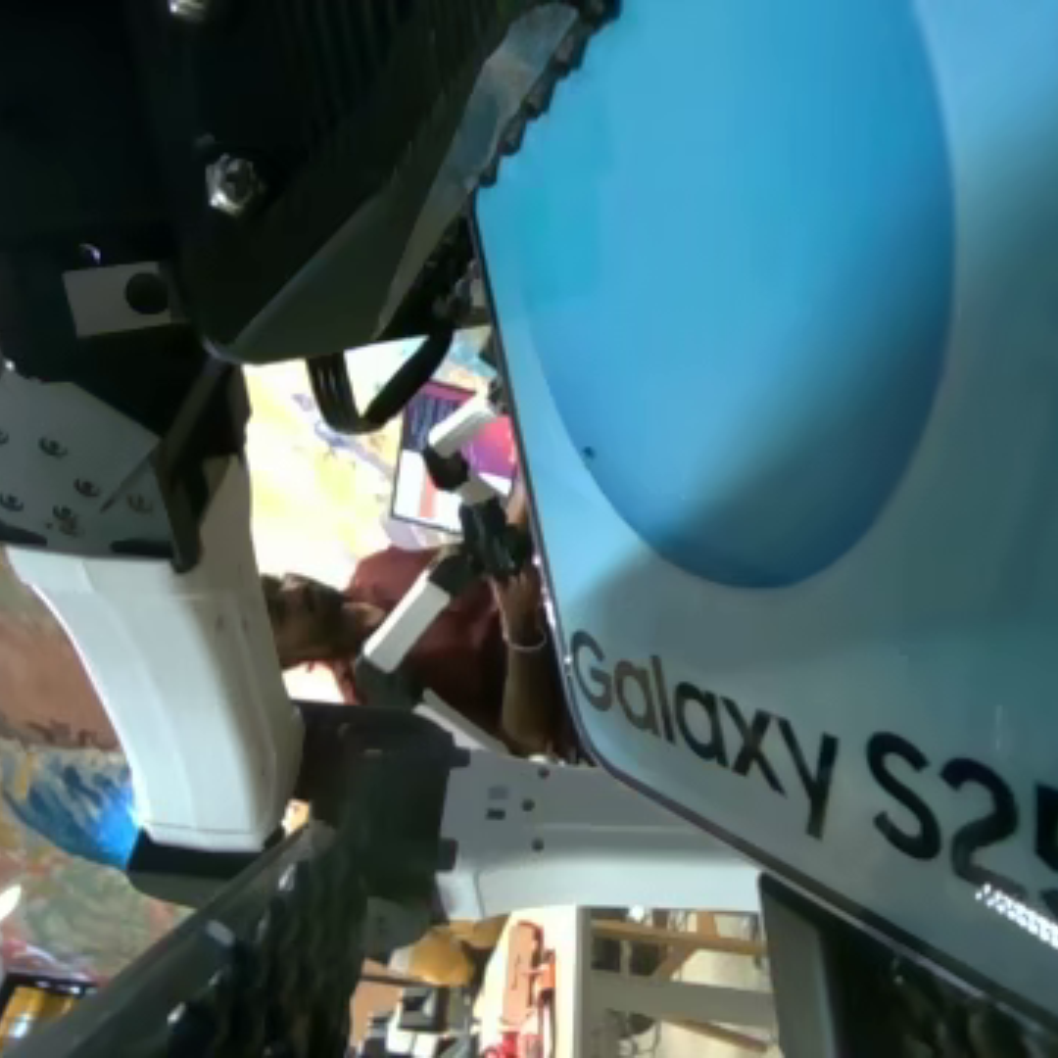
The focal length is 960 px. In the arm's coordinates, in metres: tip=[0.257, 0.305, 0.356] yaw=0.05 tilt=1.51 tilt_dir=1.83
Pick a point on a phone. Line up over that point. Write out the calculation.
Phone: at (847, 210)
Where the gripper would land: right of the picture
Offset right in the picture ≈ 0.068 m, after correcting for the viewing angle (in raw pixels, the point is left of the landing spot)
Offset up in the picture ≈ -0.001 m
Picture right, in the arm's axes = (cos(yaw), sin(yaw)) = (cos(0.05), sin(0.05)) = (0.999, 0.050)
Picture up, in the arm's axes = (-sin(yaw), cos(yaw)) = (-0.050, 0.999)
Move = offset right × picture right + offset up × picture up = 0.068 × (0.999, 0.050) + (-0.001) × (-0.050, 0.999) = (0.068, 0.002) m
New position = tip + move = (0.257, 0.305) + (0.068, 0.002) = (0.325, 0.307) m
Length of the move = √(0.068² + 0.002²) = 0.068 m
Lined up to begin with (within 0.02 m)? 0.068 ≥ 0.02, so no
